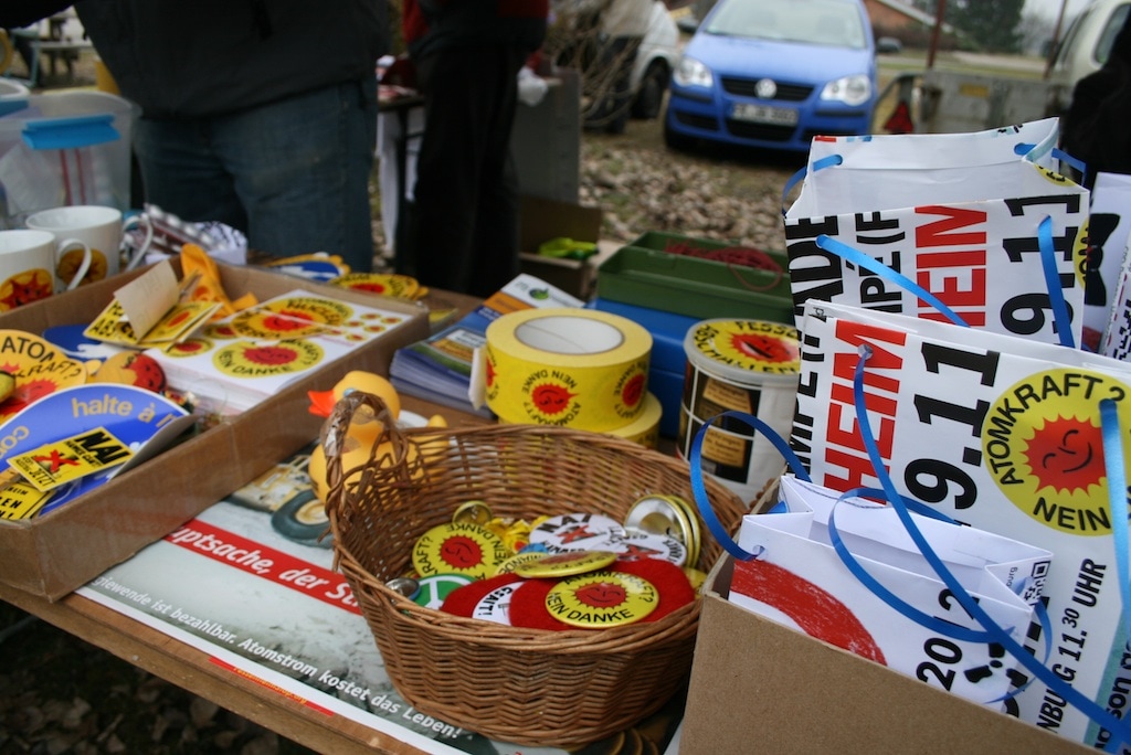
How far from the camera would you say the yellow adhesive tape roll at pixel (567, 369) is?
I'd say 32.3 inches.

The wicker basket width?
The wicker basket: about 10.3 inches.

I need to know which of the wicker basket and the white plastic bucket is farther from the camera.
The white plastic bucket, it's more distant.

